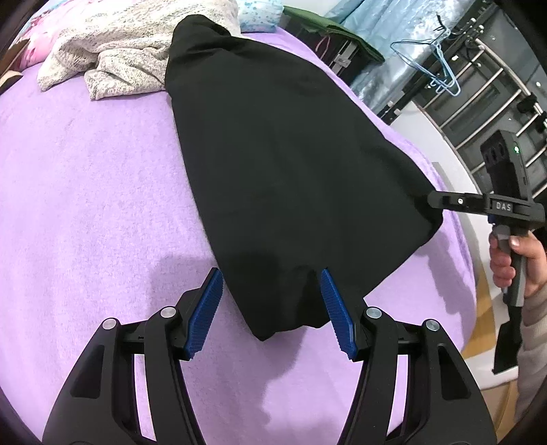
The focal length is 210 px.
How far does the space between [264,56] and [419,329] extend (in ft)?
0.96

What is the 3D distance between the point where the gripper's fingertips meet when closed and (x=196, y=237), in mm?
91

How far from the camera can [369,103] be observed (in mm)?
778

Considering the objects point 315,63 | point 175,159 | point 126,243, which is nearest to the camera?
point 126,243

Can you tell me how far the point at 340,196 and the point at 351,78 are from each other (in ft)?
2.92

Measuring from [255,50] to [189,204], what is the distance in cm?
20.5

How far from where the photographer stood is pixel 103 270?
0.447 ft

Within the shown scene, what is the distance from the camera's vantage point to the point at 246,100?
0.606 ft

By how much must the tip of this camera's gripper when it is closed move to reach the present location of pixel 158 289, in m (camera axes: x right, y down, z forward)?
(-0.092, 0.018, 0.022)

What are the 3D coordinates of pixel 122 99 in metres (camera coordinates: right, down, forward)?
(-0.220, -0.187, 0.219)

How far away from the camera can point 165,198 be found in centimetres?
19.2

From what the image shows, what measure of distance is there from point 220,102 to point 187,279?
171mm

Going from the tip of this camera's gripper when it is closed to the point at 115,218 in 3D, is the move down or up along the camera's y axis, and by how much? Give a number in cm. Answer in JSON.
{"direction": "up", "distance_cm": 4.0}

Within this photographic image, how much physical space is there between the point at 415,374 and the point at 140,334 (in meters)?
0.11

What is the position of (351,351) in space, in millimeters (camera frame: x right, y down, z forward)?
(30, 46, 63)

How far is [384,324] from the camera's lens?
0.07 metres

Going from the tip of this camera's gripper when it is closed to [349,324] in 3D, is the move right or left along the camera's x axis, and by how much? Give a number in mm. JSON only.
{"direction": "right", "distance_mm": 31}

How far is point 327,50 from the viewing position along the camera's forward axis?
54.7cm

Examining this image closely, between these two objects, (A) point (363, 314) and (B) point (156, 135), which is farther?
(B) point (156, 135)

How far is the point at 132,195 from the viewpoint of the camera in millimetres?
176

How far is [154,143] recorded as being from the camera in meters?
0.21

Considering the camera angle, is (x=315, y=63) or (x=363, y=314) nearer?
(x=363, y=314)

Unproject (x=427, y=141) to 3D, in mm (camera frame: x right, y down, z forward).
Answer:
(724, -380, 718)

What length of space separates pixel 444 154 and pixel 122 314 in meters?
1.12

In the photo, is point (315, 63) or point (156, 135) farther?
point (315, 63)

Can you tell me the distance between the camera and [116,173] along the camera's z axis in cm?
17.6

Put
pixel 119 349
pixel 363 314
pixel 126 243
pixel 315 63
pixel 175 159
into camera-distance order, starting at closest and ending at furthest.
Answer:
pixel 119 349
pixel 363 314
pixel 126 243
pixel 175 159
pixel 315 63
